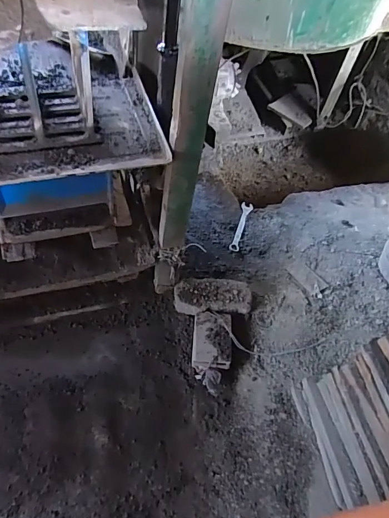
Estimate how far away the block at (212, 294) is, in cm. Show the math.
Edge pixels: (173, 296), (252, 296)
True size ≈ 29.7 cm
Size in pixels = 252 - 173 = 79 px
Focal length ≈ 390 px
Depth = focal length · true size / size in pixels = 390 · 29.7 / 79 = 146.6 cm
